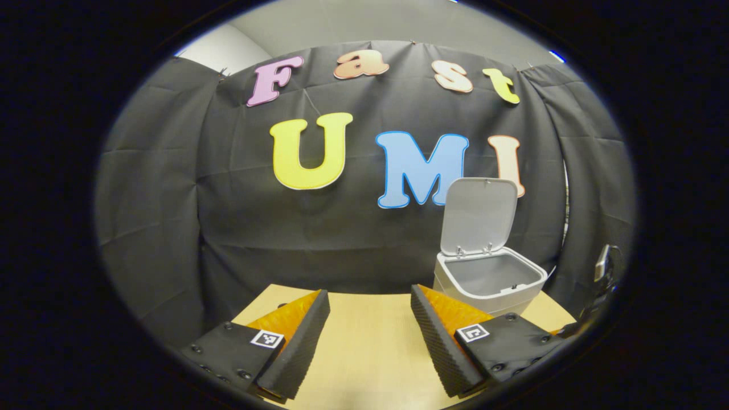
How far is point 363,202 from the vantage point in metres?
0.669

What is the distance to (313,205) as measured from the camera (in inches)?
26.54

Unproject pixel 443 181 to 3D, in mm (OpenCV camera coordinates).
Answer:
(308, -119, 650)

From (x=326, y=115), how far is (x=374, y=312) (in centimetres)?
84.9

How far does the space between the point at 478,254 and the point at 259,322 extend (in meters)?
0.474

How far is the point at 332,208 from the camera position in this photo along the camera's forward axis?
0.674 metres

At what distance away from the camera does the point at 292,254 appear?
2.305ft

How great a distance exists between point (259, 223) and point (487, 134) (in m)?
1.108

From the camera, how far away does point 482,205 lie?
0.365m

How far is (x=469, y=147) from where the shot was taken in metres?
0.636

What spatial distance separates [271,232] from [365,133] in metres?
0.592

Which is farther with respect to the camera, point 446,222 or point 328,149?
point 328,149

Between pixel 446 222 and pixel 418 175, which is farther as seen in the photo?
pixel 418 175

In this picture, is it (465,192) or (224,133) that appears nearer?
(465,192)

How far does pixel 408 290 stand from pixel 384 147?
0.680 m

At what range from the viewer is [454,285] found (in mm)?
267

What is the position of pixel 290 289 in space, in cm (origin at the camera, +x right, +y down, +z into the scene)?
(-31.0, 38.4, 65.4)

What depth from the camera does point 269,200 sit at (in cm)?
67.1

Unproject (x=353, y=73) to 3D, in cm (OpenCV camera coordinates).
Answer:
(-4.8, -71.1, 61.7)

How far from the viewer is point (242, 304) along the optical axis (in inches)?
29.46

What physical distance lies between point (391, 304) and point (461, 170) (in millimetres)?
642
